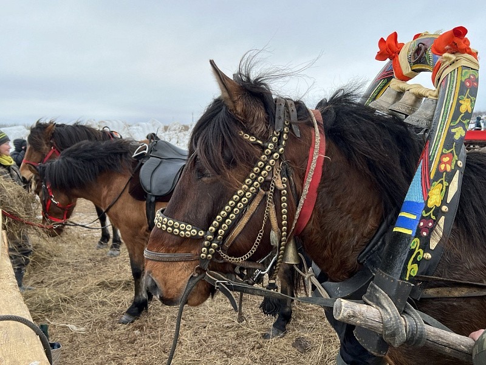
How far from the camera would you say the spot at pixel [463, 83] is in inches? Format: JSON

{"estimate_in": 33.7}

Find the distance between the brass chain located at [261, 230] and the spot at pixel [193, 250]. Give it in inches. Format: JSON

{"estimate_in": 6.9}

What's the depth of the bridle located at [243, 202] in this frame in inches? Format: JSON

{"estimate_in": 33.8}

